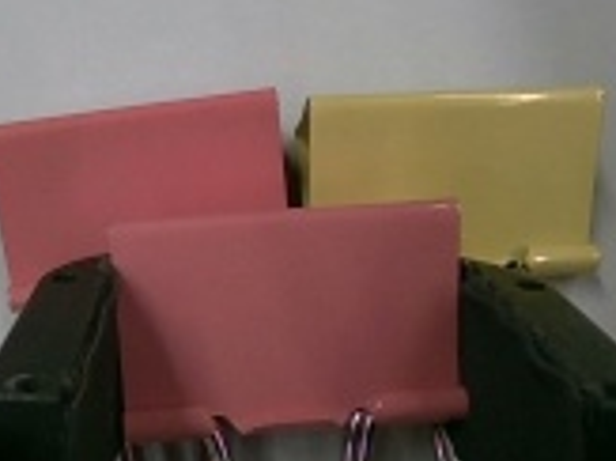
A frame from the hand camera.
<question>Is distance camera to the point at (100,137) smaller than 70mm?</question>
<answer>no</answer>
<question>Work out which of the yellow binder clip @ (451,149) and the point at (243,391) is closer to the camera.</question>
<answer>point at (243,391)</answer>
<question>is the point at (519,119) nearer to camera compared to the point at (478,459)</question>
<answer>no</answer>
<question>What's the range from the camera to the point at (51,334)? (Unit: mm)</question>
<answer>74</answer>
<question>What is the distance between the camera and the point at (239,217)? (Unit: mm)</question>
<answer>83</answer>
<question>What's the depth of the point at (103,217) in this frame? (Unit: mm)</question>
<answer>106</answer>
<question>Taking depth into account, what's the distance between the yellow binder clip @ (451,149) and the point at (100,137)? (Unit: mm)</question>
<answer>48</answer>
